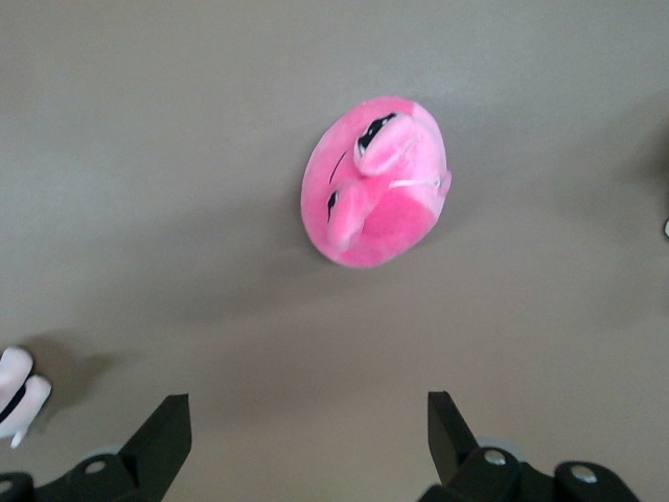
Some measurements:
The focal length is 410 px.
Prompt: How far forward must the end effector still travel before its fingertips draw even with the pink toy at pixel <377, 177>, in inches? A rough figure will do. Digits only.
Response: 8

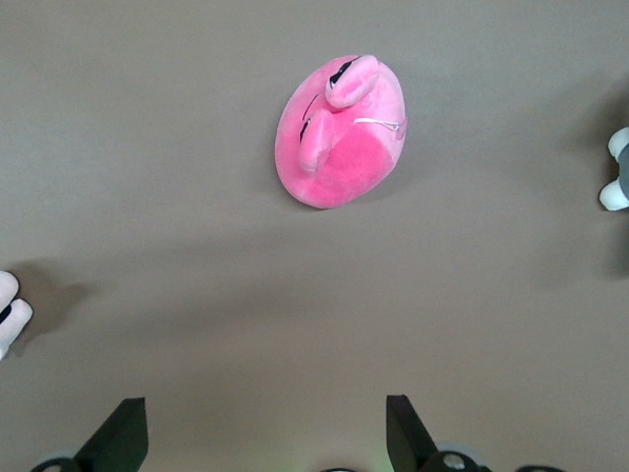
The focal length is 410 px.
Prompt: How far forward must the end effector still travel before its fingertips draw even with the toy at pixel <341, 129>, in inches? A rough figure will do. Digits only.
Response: 12

